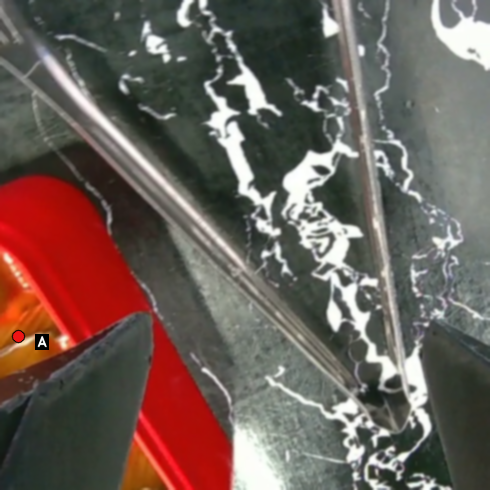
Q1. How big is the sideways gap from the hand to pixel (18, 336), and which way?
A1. Left by 4.3 inches

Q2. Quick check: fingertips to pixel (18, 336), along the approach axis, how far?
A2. 0.9 inches

